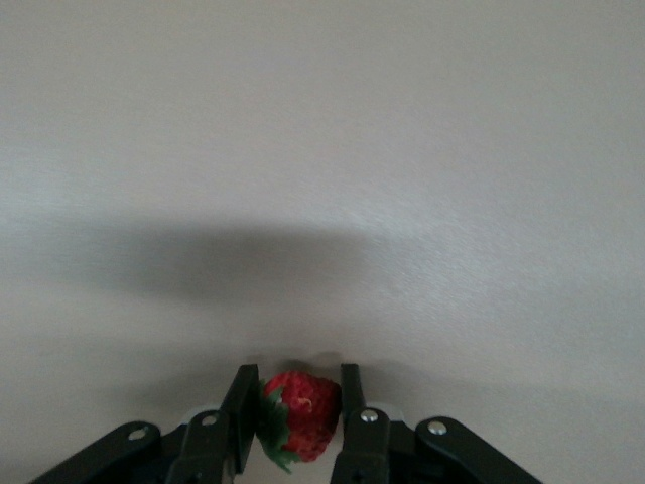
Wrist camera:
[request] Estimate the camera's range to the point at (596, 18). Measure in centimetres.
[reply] Roughly 17.8 centimetres
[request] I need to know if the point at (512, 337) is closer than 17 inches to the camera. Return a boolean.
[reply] True
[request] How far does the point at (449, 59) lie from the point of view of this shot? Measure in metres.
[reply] Roughly 0.177 metres
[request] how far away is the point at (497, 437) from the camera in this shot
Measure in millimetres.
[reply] Roughly 169 millimetres
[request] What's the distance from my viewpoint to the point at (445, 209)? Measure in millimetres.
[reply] Roughly 174 millimetres
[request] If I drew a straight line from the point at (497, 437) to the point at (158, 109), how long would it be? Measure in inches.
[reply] Roughly 8.3 inches
